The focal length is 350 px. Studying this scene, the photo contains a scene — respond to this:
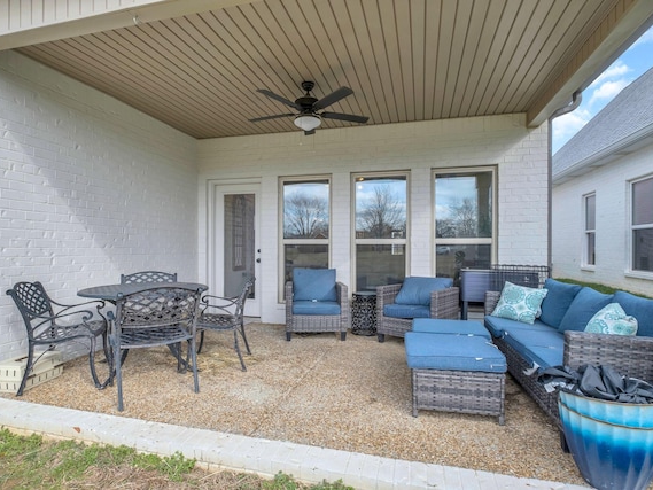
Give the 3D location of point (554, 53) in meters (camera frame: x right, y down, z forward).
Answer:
(1.92, -1.62, 3.04)

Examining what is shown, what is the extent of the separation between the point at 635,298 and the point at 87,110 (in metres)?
4.98

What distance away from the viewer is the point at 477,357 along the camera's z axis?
223cm

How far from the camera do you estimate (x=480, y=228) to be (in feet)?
15.6

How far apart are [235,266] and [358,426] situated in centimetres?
377

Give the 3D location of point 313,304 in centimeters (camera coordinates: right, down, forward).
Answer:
(-16, 72, 423)

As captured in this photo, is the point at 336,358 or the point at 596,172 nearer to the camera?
the point at 336,358

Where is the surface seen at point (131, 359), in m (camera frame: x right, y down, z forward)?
(-1.91, 1.12, 3.39)

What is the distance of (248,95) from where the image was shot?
3879mm

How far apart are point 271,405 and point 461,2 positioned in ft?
9.96

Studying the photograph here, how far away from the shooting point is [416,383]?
2303 millimetres

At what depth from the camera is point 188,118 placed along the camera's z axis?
459 cm

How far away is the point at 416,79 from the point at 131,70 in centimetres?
274

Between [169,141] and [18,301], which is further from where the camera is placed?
[169,141]

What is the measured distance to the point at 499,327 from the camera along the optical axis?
10.2 feet

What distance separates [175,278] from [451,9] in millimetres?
3523

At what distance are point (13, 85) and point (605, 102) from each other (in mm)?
12090

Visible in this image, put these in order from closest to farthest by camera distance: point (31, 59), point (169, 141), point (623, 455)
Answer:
point (623, 455) < point (31, 59) < point (169, 141)

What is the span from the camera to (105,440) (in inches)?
78.1

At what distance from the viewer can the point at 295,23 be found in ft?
8.48

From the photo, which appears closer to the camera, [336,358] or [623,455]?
[623,455]

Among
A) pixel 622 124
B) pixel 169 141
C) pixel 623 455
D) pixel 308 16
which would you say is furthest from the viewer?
pixel 622 124

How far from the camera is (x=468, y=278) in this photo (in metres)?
4.34
